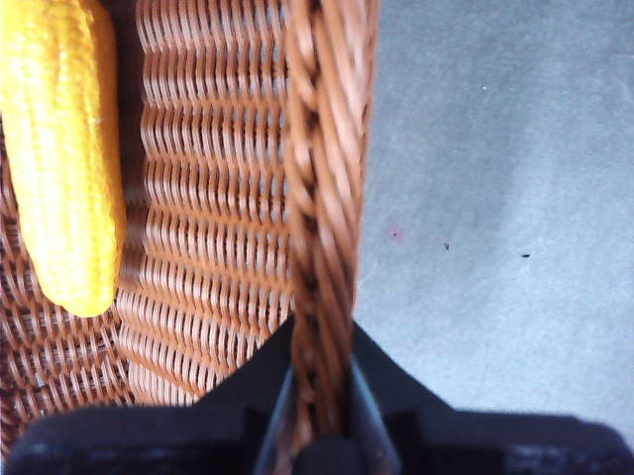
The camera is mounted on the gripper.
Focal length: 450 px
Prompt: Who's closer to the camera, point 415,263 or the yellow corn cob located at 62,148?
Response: the yellow corn cob located at 62,148

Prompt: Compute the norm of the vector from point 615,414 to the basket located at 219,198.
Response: 318mm

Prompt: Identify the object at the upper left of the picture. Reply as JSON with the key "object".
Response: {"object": "yellow corn cob"}

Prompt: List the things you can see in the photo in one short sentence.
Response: I can see a yellow corn cob, a brown woven basket, a grey surface and dark gripper fingers.

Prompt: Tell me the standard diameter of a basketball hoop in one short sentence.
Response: A standard basketball hoop is 18 inches (about 46 cm) in diameter.

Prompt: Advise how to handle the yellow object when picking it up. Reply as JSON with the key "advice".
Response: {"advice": "Grip it gently across its middle, then lift it straight up so it clears the rim."}

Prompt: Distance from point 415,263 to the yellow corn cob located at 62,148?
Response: 232mm

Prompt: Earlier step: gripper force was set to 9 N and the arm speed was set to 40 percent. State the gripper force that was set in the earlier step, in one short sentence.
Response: The gripper force was set to 9 N.

